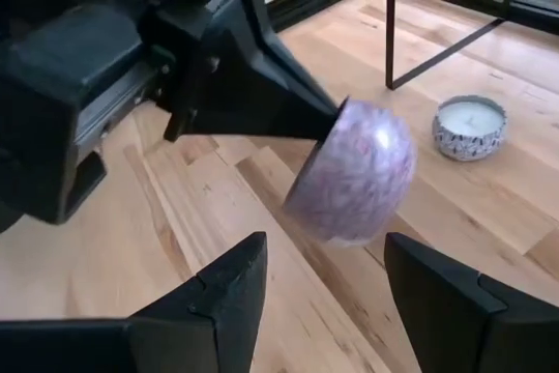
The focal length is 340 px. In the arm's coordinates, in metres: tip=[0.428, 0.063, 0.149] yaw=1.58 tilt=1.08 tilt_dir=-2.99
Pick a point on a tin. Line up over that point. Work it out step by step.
Tin: pixel (351, 171)
Where the gripper would land: (379, 362)
Gap right in the picture ≈ 0.009 m, ignoring height (the point only appears left of the landing spot because of the viewpoint)
Gap up in the picture ≈ 0.023 m
Picture right, in the arm's axes = (cos(yaw), sin(yaw)) = (cos(1.58), sin(1.58)) = (-0.009, 1.000)
Picture up, in the arm's axes = (-sin(yaw), cos(yaw)) = (-1.000, -0.009)
Move = gap right × picture right + gap up × picture up = 0.009 × (-0.009, 1.000) + 0.023 × (-1.000, -0.009) = (-0.023, 0.009) m
New position = tip + move = (0.428, 0.063) + (-0.023, 0.009) = (0.405, 0.072) m
Distance to move = √((-0.023)² + 0.009²) = 0.025 m
Already lined up (within 0.02 m)? 0.025 ≥ 0.02, so no
